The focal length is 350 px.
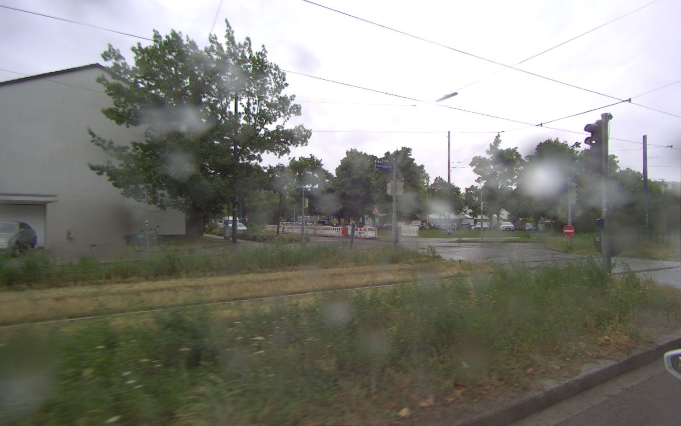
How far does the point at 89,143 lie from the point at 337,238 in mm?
20698

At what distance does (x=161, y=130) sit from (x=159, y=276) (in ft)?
50.9

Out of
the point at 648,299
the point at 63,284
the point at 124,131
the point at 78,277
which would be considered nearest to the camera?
the point at 648,299

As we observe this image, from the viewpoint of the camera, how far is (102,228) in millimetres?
19708

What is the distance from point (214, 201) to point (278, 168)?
6.02 meters

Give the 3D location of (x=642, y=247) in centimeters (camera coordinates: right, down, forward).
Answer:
(1577, 161, 1839)

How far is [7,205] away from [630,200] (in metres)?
57.6

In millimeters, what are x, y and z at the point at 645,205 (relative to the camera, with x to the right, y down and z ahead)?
(36261, -1147, 41867)

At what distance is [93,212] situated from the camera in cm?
1950

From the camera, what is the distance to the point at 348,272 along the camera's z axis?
884 cm

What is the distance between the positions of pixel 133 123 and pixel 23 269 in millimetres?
17272

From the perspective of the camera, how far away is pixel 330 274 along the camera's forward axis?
8.96 metres

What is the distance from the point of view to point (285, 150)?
2460 cm

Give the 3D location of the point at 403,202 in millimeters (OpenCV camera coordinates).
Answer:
(6265, -1327, 36334)

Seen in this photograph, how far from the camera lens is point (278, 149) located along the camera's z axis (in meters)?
23.5

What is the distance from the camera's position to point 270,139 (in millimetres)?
27102

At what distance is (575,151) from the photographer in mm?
39694

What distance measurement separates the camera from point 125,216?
2508 cm

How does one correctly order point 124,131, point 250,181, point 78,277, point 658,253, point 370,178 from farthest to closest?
point 370,178, point 124,131, point 250,181, point 658,253, point 78,277

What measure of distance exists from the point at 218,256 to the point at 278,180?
54.2ft

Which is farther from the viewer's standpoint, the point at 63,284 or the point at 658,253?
the point at 658,253

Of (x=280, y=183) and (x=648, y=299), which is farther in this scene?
(x=280, y=183)

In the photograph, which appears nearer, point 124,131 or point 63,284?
point 63,284
